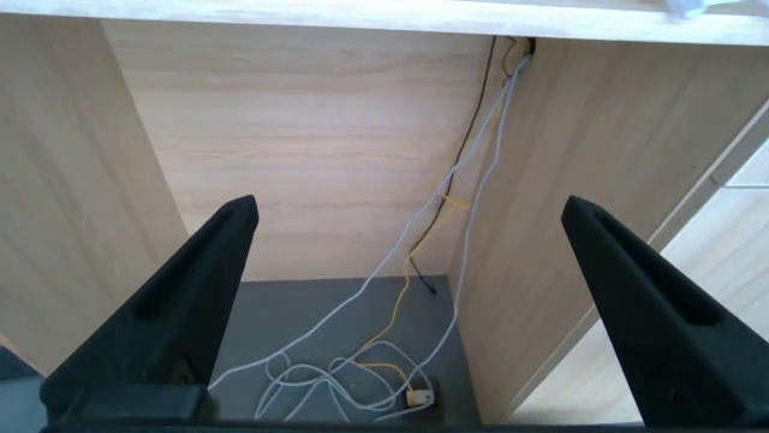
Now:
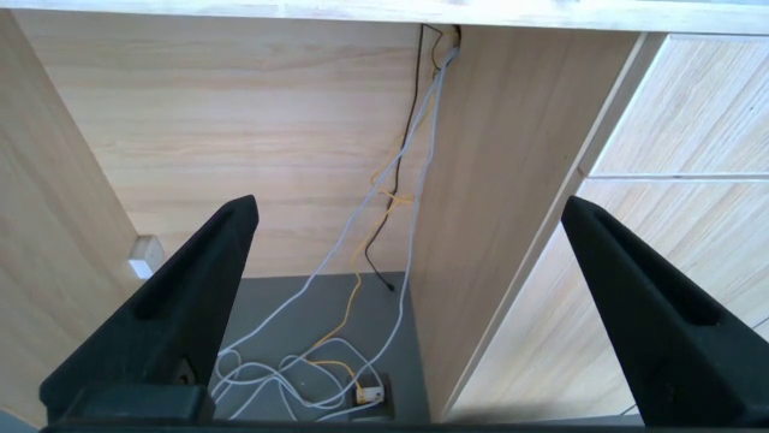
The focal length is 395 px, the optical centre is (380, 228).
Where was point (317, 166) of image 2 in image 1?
[374, 170]
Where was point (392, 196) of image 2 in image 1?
[449, 200]
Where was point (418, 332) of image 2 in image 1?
[464, 335]
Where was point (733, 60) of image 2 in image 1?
out of view
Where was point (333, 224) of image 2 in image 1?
[381, 227]
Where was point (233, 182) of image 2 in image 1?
[289, 185]
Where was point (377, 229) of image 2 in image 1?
[424, 232]
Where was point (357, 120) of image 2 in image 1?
[419, 125]
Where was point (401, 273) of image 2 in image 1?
[444, 277]
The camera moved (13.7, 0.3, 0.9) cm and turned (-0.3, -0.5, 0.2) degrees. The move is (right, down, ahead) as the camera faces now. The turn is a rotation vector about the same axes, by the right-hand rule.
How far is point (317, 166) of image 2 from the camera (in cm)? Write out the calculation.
Same point in image 1: (374, 170)
Lens distortion: small
Without the rotation = (374, 170) rotated by (0.3, 0.5, -0.2) degrees = (377, 168)
Parallax in x = 377 - 317 = 60 px
Pixels from centre = 377 - 380 = -3 px
Depth = (focal length * move right - pixels from centre * move ahead) / parallax = (395 * 13.7 - (-3) * 0.9) / 60 = (5411.5 - (-2.7)) / 60 = 5414.2 / 60 = 90.2 cm
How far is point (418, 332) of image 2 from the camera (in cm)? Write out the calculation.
Same point in image 1: (464, 335)
Lens distortion: small
Without the rotation = (464, 335) rotated by (0.3, 0.5, -0.2) degrees = (468, 333)
Parallax in x = 468 - 418 = 50 px
Pixels from centre = 468 - 380 = 88 px
Depth = (focal length * move right - pixels from centre * move ahead) / parallax = (395 * 13.7 - 88 * 0.9) / 50 = (5411.5 - 79.2) / 50 = 5332.3 / 50 = 106.6 cm
